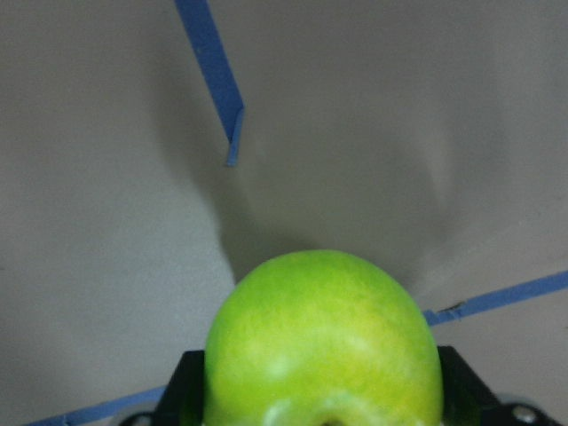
**does the surface at [64, 324] exceed 0.23 m in distance from the camera
(yes/no)**
No.

**Compute the depth of the surface at [37, 362] in camera coordinates.**
0.192 m.

**Distance of the surface at [419, 247] from the lens?**
0.174 m.

**whether the surface at [343, 24] is farther from the viewer than the surface at [141, 288]
(yes/no)**
No.

